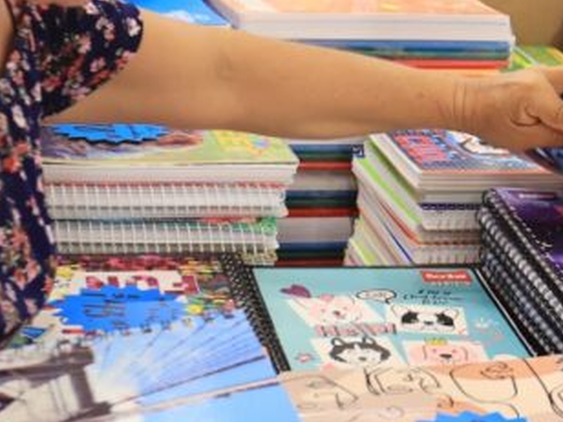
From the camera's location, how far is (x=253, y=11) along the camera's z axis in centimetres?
188

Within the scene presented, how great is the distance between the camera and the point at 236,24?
6.29ft

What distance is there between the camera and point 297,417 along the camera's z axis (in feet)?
3.77

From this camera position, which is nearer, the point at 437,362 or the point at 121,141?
the point at 437,362

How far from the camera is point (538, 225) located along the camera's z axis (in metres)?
1.59

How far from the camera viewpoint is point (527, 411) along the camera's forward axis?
4.13 feet

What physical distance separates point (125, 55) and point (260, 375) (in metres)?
0.49

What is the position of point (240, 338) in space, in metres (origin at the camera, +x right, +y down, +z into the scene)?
(-0.03, 0.11, 1.31)

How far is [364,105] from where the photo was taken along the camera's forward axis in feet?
5.56

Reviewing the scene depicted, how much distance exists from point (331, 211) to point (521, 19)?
0.56 m

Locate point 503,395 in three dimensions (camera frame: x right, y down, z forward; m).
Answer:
(0.19, 0.16, 1.29)

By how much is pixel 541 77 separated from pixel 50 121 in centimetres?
53

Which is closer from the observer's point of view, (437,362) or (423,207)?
(437,362)

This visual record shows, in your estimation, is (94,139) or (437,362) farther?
(94,139)

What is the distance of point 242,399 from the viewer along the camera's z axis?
118 centimetres

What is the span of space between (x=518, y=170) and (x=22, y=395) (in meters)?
0.71

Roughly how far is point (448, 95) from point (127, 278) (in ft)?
1.37

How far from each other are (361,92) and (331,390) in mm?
474

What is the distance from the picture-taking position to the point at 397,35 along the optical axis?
1.90 m

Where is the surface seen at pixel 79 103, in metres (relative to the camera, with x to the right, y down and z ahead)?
(-0.21, -0.11, 1.61)

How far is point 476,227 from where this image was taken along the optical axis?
171 centimetres
